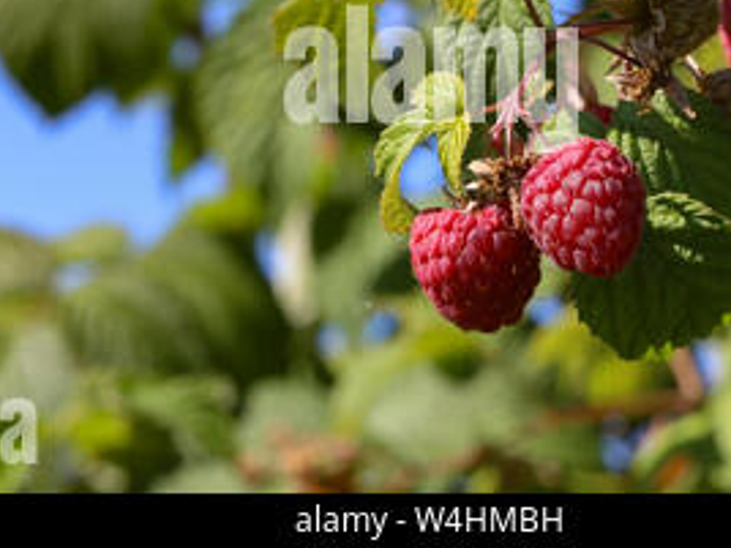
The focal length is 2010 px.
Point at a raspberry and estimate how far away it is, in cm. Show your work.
Location: (585, 205)
Opposite edges: (565, 145), (606, 274)
Size in the image = √((606 − 565)² + (274 − 145)²) = 135 px
Actual size ≈ 2.0 cm
Distance = focal length × actual size ÷ size in the image = 2010 × 2.0 ÷ 135 = 29.8 cm
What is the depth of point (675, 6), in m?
0.321
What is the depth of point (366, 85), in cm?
37.6
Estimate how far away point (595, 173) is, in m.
0.297
